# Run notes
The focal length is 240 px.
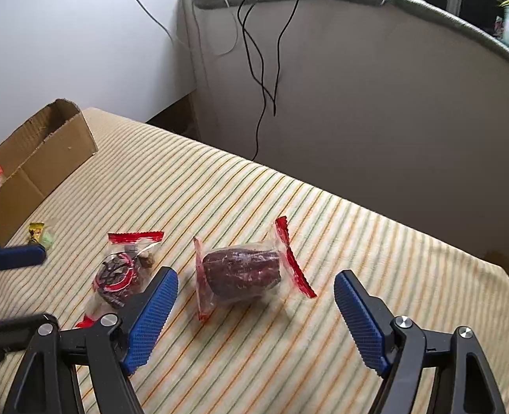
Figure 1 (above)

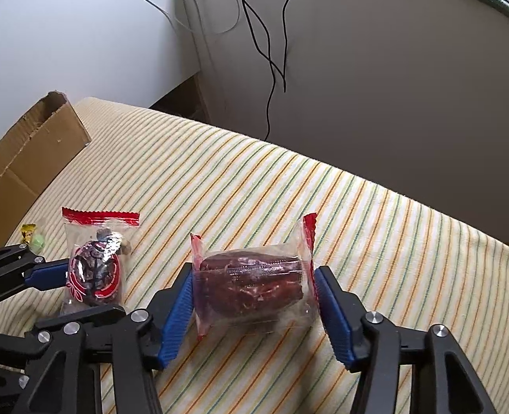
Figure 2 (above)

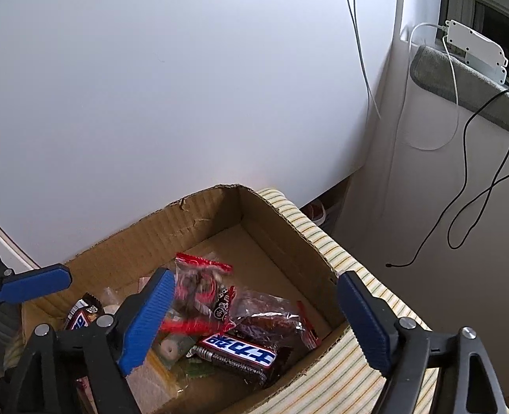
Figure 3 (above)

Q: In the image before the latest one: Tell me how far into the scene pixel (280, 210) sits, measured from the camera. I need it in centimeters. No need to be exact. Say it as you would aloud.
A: Sixteen centimetres
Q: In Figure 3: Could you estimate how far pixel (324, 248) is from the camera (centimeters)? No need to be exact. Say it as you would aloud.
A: Twenty-five centimetres
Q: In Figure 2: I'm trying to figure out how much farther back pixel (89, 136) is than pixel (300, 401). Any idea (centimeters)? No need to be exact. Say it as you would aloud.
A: Fifteen centimetres
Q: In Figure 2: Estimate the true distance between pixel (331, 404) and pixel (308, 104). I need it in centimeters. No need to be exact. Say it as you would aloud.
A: Fifty-two centimetres
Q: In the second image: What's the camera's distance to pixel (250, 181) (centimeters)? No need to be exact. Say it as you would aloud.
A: Seventeen centimetres
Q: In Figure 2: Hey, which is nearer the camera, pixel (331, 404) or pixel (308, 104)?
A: Pixel (331, 404)
